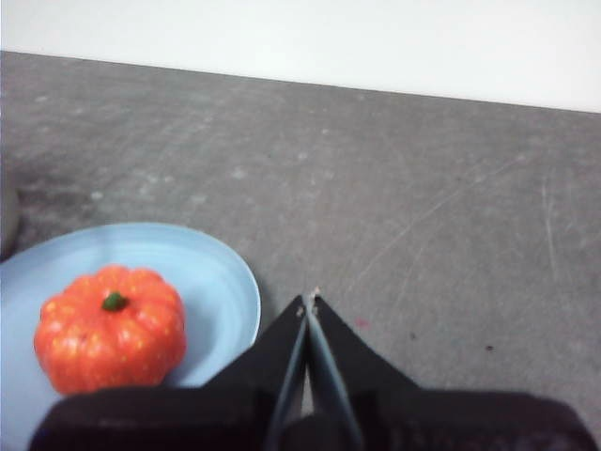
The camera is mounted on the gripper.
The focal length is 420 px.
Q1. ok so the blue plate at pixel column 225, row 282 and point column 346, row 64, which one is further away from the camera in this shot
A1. point column 346, row 64

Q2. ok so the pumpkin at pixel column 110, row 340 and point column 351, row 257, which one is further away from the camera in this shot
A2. point column 351, row 257

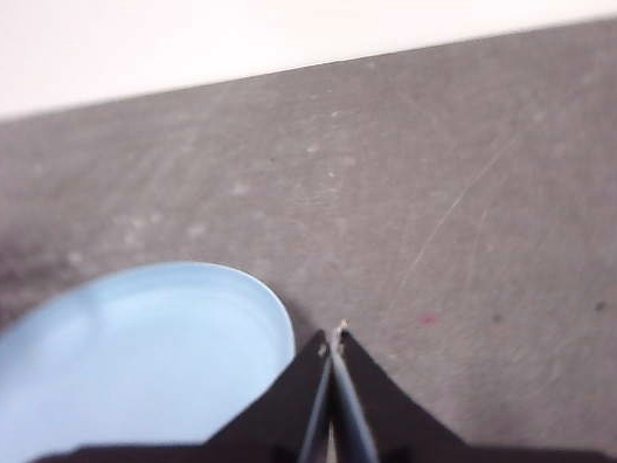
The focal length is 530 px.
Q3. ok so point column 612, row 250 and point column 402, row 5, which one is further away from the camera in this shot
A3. point column 402, row 5

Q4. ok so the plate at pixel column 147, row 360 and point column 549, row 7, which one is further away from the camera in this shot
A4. point column 549, row 7

